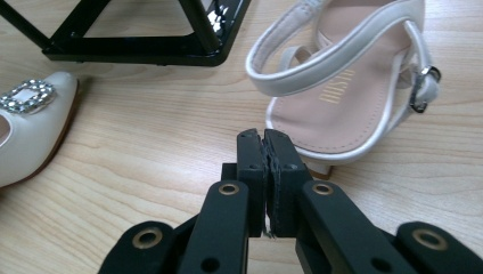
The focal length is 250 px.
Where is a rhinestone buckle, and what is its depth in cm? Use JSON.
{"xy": [18, 105], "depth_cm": 21.6}
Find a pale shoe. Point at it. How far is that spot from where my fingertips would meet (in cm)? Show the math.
Where the fingertips would meet: pixel (260, 151), depth ≈ 11.2 cm
Pale shoe: pixel (38, 107), depth ≈ 22.2 cm
Ahead = object depth - fingertip depth = 22.2 - 11.2 = 11.0 cm
Right of the fingertips ≈ -19.2 cm
Down from the fingertips ≈ -3.3 cm
Straight-line distance = sqrt(ahead^2 + right^2 + down^2) = sqrt(11.0^2 + (-19.2)^2 + (-3.3)^2) = 22.4 cm
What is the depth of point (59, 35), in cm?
32.8
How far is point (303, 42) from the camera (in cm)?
21.9
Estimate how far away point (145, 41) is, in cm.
26.7
